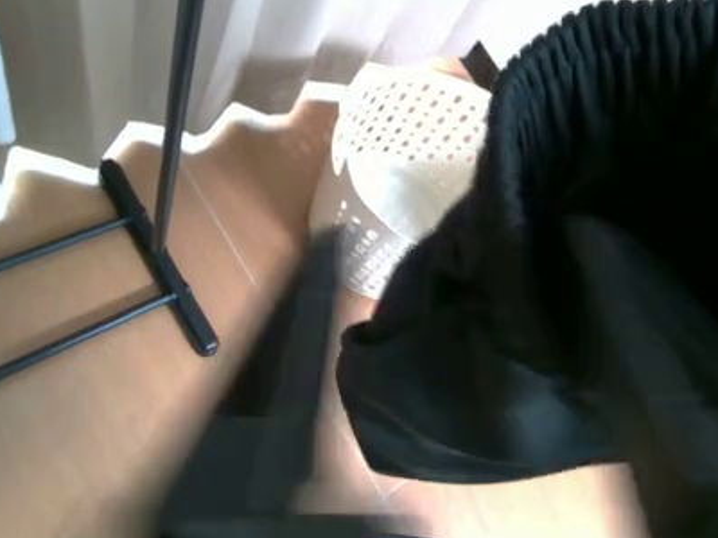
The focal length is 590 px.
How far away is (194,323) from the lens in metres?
1.039

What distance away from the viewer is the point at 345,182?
0.900m

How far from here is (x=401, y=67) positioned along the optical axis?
145.8 cm

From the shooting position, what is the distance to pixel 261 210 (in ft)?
3.945

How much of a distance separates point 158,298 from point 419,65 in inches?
35.15

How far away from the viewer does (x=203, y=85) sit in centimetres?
104.9

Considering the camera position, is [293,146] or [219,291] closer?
[219,291]

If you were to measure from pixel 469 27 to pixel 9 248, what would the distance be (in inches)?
43.09

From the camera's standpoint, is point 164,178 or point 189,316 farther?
point 189,316

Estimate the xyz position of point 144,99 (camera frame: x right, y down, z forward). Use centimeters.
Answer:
(-38.2, -30.6, 108.4)

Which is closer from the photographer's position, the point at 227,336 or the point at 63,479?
the point at 63,479

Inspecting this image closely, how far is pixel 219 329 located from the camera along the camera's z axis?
1073 millimetres

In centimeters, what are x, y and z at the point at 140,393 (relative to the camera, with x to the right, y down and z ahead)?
(-35.4, 20.4, 99.6)

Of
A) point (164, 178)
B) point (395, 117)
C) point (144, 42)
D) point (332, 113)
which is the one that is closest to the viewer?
point (164, 178)

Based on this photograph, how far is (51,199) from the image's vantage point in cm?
106.3

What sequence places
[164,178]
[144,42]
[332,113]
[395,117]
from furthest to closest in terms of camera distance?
1. [332,113]
2. [395,117]
3. [144,42]
4. [164,178]

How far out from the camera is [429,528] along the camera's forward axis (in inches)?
42.09

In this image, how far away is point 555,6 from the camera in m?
1.312

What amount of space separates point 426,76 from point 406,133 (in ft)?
0.503

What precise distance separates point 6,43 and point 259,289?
54.4 cm

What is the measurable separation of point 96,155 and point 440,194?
2.211 feet

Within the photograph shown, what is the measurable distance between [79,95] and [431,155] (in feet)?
2.197

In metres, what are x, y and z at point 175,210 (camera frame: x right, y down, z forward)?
(-0.343, -0.111, 1.136)
